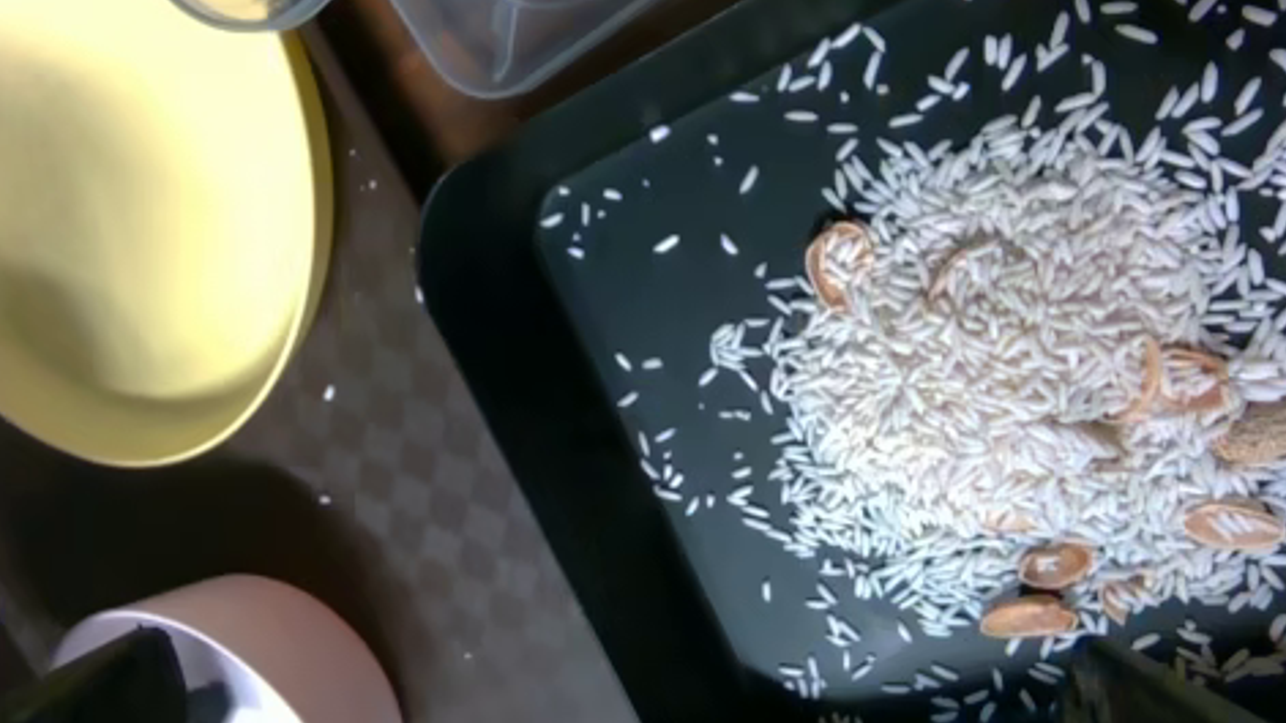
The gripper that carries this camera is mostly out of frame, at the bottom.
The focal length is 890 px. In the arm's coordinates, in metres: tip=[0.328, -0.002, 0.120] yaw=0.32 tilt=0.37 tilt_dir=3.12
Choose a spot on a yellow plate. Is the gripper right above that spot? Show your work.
Yellow plate: pixel (80, 140)
Going straight down, the gripper lands at: (797, 381)
Offset right in the image ~ -0.219 m
Offset up in the image ~ 0.051 m
Image right, in the arm's axes = (cos(yaw), sin(yaw)) = (cos(0.32), sin(0.32)) = (0.949, 0.315)
Image up, in the arm's axes = (-sin(yaw), cos(yaw)) = (-0.315, 0.949)
Move = offset right * image right + offset up * image up = -0.219 * (0.949, 0.315) + 0.051 * (-0.315, 0.949) = (-0.224, -0.021) m
Target = tip + move = (0.328, -0.002) + (-0.224, -0.021) = (0.104, -0.023) m
Distance to move = sqrt((-0.224)**2 + (-0.021)**2) = 0.225 m
Lined up (within 0.02 m)? 0.225 >= 0.02, so no
